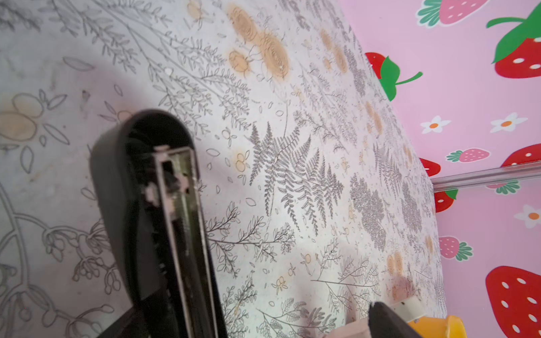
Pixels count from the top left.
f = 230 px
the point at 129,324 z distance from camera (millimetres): 74
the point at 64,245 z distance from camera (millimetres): 91
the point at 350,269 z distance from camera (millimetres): 264
